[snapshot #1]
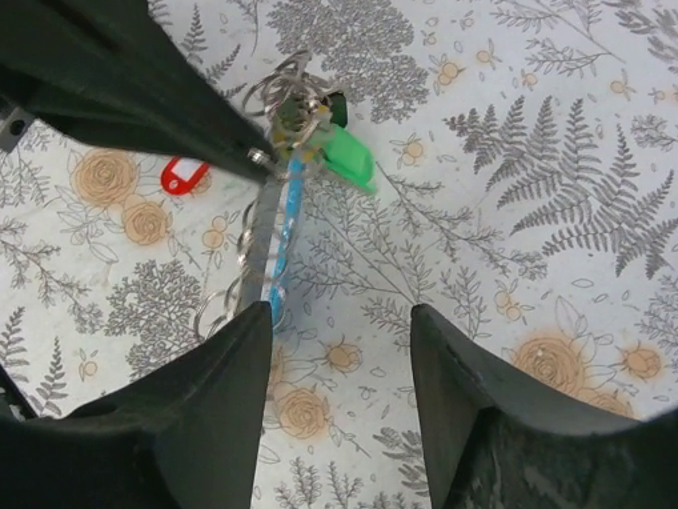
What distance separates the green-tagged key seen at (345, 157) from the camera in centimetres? The depth is 29.6 centimetres.
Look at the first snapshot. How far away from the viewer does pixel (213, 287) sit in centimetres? Roughly 30.7 centimetres.
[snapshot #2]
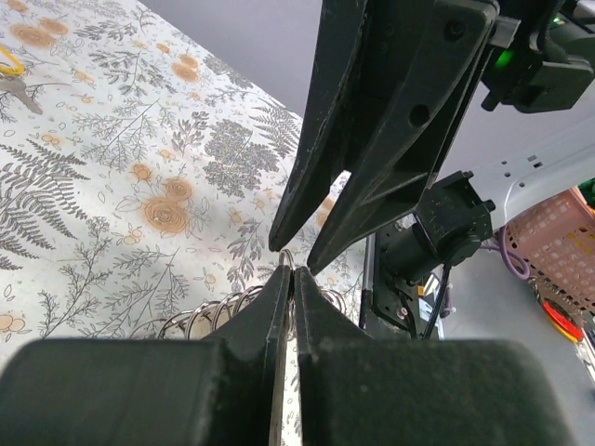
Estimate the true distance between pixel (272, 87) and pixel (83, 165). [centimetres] The distance is about 42.8 centimetres.
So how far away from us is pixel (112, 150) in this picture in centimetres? Roughly 35.8 centimetres from the viewpoint.
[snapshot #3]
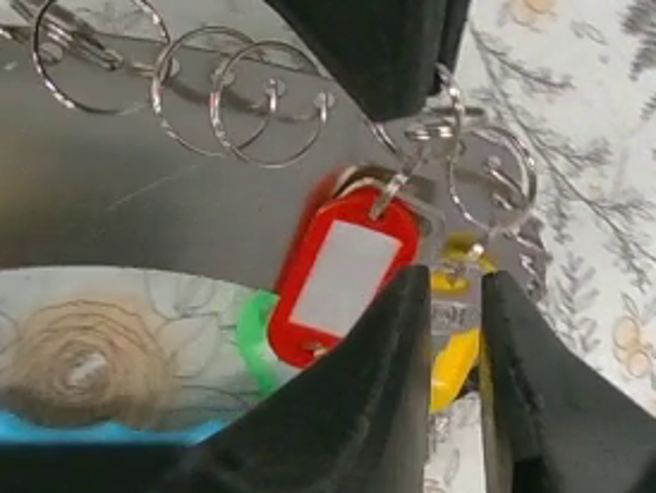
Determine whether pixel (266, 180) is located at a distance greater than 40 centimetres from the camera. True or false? False
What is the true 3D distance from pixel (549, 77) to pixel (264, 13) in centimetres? About 8.6 centimetres, straight-line.
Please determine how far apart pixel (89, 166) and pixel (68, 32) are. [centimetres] Close to 3.3 centimetres.
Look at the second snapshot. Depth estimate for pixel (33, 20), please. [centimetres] It's about 41.1 centimetres away.
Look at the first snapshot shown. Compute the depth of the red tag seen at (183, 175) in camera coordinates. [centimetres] Depth: 31.7 centimetres.
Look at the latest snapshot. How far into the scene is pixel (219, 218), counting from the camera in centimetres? Around 23.8 centimetres.
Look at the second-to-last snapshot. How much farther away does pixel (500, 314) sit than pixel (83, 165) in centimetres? Depth difference is 27.1 centimetres.
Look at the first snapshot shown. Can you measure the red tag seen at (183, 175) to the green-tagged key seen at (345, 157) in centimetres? I get 10.1 centimetres.
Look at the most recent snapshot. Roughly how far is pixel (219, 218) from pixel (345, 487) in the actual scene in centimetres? Around 17.3 centimetres.
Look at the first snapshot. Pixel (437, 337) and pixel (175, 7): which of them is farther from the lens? Pixel (175, 7), it's more distant.
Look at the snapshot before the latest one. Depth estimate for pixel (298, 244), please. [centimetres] The depth is 42.9 centimetres.
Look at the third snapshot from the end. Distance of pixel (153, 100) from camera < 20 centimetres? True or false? True
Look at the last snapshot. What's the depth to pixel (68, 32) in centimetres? Its depth is about 23.0 centimetres.
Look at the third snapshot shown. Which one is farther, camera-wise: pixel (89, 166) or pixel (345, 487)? The more distant is pixel (89, 166).
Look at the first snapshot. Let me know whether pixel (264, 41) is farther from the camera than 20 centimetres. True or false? True
